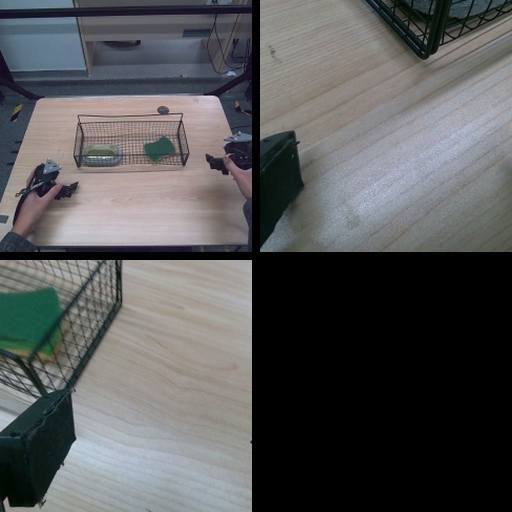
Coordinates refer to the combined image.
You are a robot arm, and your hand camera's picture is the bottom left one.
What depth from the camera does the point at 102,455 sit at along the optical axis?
0.607ft

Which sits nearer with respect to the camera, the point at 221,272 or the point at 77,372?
the point at 77,372

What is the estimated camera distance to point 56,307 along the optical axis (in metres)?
0.222

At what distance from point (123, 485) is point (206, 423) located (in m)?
0.087

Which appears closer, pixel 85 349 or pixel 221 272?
pixel 85 349

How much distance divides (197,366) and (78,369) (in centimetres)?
11.7

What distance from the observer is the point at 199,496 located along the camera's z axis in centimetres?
16.9

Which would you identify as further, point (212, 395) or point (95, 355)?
point (95, 355)

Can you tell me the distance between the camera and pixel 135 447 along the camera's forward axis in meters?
0.187

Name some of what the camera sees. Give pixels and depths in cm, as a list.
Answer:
- green sponge (4, 318): 21.7 cm

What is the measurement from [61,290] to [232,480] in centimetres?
26.6

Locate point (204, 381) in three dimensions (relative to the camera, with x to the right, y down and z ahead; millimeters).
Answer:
(76, -5, 217)

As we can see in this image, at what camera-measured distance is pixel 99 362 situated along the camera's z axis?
0.748 ft

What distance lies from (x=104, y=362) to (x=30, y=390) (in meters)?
0.072

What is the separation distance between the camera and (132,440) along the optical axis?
0.190 meters

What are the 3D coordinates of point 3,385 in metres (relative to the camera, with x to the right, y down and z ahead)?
(-0.111, -0.001, 0.217)

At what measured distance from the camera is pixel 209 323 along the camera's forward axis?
25.4 centimetres

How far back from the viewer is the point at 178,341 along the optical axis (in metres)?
0.241
